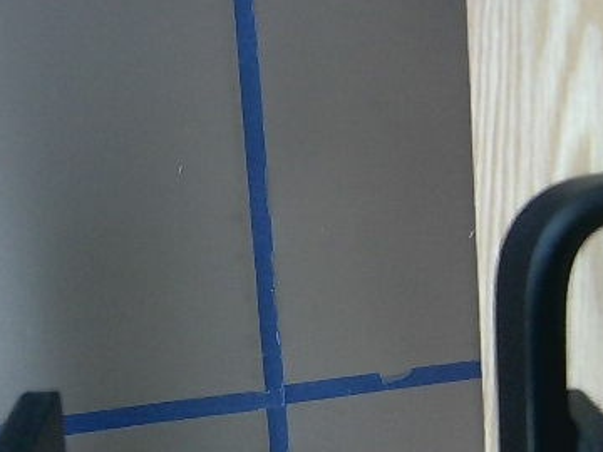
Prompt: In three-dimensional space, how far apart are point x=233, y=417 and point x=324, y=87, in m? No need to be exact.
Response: 0.17

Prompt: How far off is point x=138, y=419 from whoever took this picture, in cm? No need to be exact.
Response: 38

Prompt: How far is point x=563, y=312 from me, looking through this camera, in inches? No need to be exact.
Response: 5

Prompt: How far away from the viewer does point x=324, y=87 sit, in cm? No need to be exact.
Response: 38

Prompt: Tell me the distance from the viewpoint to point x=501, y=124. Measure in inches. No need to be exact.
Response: 11

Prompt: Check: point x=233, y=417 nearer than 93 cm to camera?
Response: Yes.

